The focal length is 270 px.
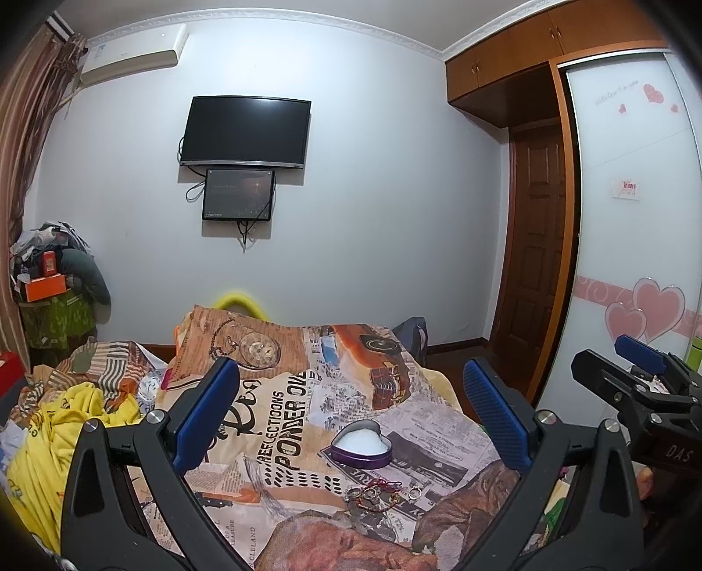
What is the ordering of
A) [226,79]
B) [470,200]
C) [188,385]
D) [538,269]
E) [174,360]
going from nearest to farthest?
[188,385]
[174,360]
[226,79]
[538,269]
[470,200]

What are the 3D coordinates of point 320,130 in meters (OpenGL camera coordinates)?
(-0.189, 0.932, -1.454)

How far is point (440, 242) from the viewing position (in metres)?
1.897

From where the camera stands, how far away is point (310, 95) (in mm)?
1376

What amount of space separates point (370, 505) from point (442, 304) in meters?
1.878

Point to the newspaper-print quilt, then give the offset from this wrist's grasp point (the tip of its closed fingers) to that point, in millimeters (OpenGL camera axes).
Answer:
(281, 395), offset (-149, -201, -390)

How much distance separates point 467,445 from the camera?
1.322 feet

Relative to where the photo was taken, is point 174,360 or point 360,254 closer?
point 174,360

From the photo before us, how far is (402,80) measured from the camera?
153.5cm

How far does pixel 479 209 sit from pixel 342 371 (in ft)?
6.014

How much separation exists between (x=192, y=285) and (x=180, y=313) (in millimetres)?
200

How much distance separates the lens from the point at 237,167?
1.297 meters

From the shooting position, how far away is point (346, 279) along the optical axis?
1.709m

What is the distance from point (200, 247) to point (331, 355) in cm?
103.8

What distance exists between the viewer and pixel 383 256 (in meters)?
1.763

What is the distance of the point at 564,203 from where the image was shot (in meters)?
1.437

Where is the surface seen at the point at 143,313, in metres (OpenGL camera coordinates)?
(-1.291, -0.189, -1.297)

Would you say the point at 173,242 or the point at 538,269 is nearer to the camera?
the point at 173,242

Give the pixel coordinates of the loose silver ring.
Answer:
(413, 493)
